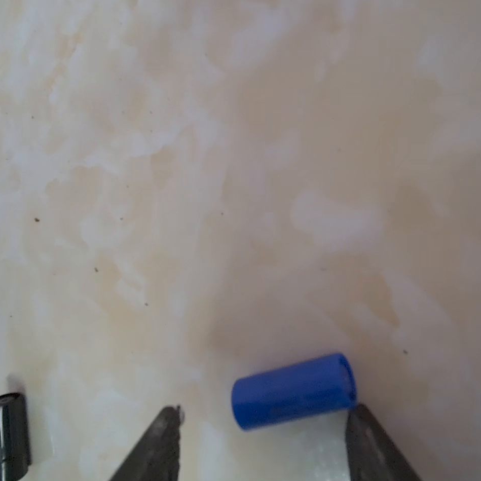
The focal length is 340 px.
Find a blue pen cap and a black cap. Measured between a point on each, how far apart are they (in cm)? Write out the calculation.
Blue pen cap: at (303, 390), depth ≈ 9.7 cm
Black cap: at (9, 449), depth ≈ 15.2 cm
Difference in the image plane ≈ 13.4 cm
Depth difference = 15.2 - 9.7 = 5.5 cm
Total distance = sqrt(difference in the image plane^2 + depth difference^2) = sqrt(13.4^2 + 5.5^2) = 14.5 cm
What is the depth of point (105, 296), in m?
0.135
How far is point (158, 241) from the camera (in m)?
0.122
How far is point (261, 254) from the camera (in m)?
0.106
